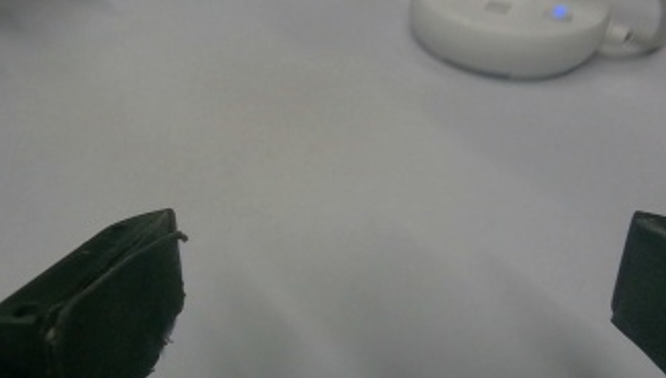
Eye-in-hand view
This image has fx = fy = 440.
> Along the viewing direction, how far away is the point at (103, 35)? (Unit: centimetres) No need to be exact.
The point at (103, 35) sits about 29 cm away.
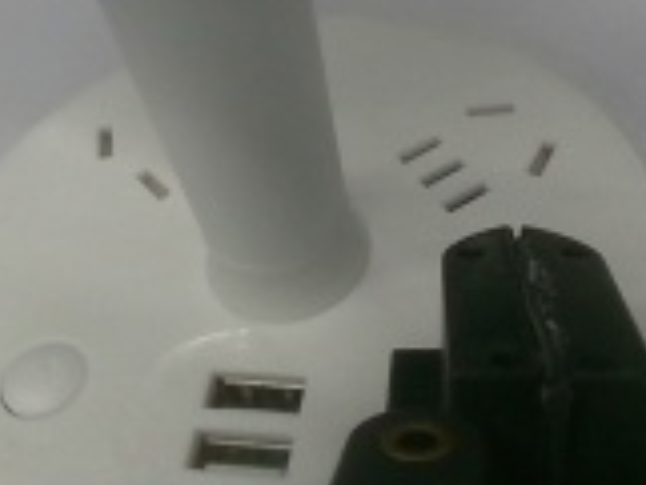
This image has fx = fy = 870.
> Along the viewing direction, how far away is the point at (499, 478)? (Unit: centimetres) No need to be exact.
The point at (499, 478) sits about 8 cm away.
